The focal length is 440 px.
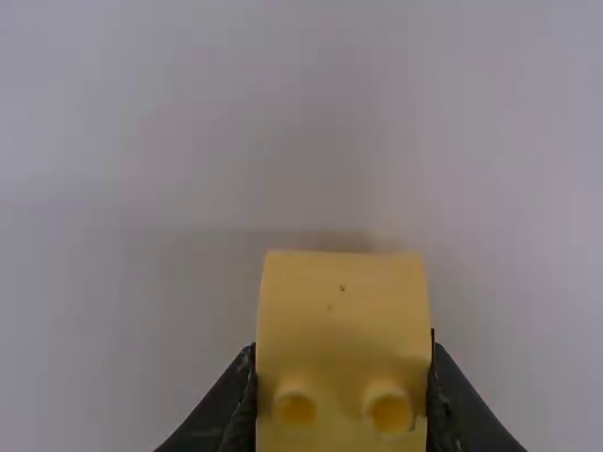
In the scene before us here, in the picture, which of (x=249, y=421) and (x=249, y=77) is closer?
(x=249, y=421)

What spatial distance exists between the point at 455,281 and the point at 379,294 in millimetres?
36

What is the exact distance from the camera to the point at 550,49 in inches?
3.96

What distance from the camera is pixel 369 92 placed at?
0.104 metres

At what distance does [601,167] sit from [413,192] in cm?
4.8

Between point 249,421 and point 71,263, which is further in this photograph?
point 71,263

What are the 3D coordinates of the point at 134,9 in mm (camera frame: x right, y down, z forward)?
(-39, -50, 103)

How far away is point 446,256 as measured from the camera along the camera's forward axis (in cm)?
11.1

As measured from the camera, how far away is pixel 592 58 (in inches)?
3.95

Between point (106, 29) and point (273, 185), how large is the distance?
53 mm

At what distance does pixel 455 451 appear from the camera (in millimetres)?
61

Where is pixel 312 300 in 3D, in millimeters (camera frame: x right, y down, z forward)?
(2, 14, 85)

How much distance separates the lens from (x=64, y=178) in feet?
0.363

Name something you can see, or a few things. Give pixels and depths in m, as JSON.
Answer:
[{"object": "yellow block", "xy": [343, 326], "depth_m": 0.083}]

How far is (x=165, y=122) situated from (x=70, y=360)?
68mm

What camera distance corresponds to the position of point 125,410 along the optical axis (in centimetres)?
12.2

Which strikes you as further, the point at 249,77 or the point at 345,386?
the point at 249,77

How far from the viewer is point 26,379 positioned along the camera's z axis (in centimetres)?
12.1
